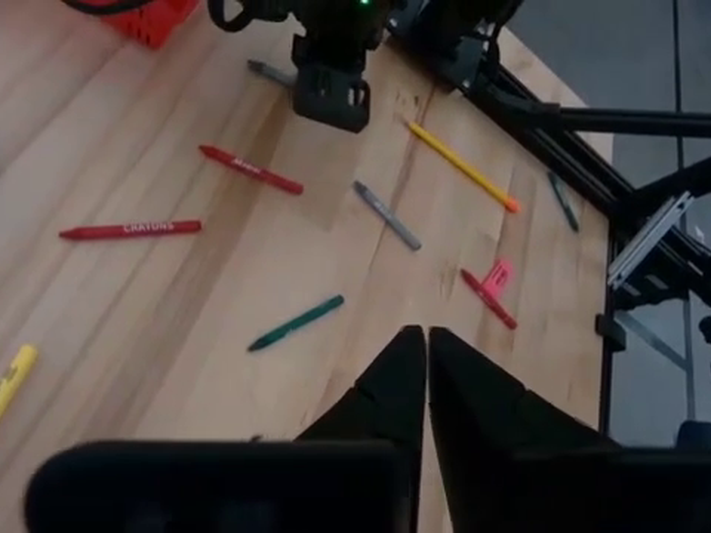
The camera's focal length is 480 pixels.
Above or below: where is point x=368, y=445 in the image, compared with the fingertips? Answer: Below
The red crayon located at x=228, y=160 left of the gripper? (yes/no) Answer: Yes
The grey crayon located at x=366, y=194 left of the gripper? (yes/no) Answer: Yes
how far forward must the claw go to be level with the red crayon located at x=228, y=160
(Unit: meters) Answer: 0.290 m
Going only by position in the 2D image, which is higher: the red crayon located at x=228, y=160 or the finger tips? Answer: The red crayon located at x=228, y=160
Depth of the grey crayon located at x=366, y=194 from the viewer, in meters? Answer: 0.449 m
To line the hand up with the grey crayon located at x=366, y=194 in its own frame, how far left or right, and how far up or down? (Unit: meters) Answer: 0.032 m left and 0.031 m down
